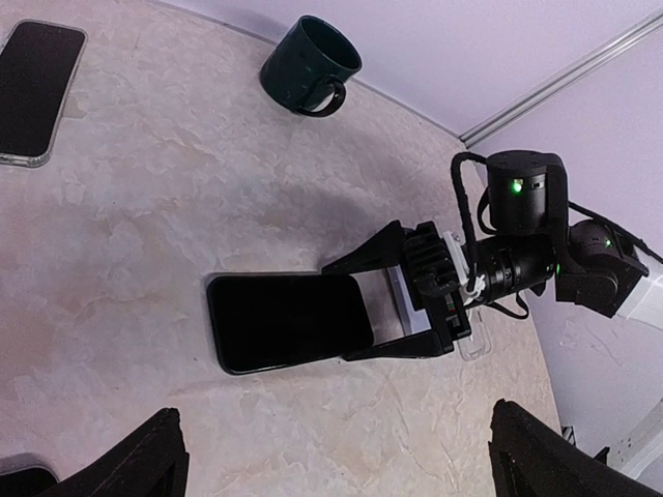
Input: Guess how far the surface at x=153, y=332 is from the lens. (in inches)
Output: 8.2 in.
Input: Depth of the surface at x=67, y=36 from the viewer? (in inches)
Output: 8.7 in.
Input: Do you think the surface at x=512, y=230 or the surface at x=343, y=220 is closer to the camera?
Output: The surface at x=512, y=230.
